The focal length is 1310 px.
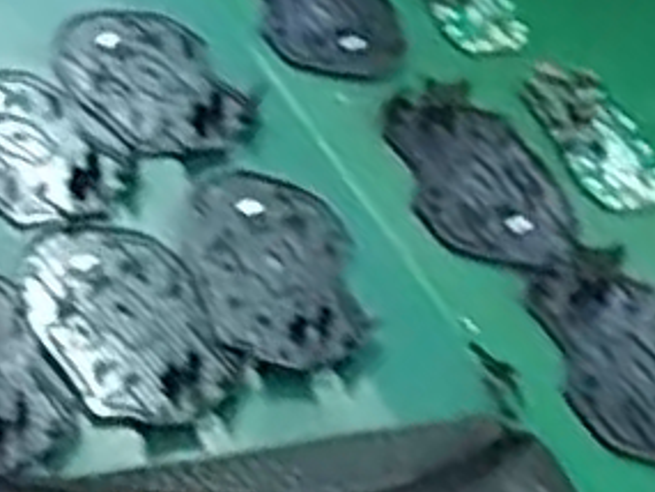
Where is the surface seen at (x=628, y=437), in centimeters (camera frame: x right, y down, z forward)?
(12.3, 8.1, 56.7)

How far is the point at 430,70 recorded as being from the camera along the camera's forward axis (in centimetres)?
69.8

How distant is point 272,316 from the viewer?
0.568m

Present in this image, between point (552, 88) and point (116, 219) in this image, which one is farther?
point (552, 88)

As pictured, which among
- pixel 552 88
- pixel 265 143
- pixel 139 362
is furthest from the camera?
pixel 552 88

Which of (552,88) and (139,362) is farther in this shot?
(552,88)

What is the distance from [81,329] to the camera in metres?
0.550

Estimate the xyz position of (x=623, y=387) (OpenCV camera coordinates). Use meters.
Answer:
(0.125, 0.061, 0.586)

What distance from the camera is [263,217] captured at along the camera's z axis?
0.606 metres

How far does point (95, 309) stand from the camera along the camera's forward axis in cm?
55.8

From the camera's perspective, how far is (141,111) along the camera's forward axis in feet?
2.098

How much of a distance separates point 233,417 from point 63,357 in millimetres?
76

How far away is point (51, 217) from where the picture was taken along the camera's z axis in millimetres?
588

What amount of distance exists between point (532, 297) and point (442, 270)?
0.136 ft

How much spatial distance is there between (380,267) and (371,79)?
0.131 m

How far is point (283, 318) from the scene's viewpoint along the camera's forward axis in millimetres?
568

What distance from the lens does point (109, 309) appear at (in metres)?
0.560

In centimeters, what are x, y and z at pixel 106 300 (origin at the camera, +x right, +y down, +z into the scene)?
(-9.6, 2.3, 56.3)

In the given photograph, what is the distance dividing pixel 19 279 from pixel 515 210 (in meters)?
0.239

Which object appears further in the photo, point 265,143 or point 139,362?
point 265,143

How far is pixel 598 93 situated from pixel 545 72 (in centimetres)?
2.9

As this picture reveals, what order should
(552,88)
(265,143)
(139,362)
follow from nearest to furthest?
(139,362) → (265,143) → (552,88)
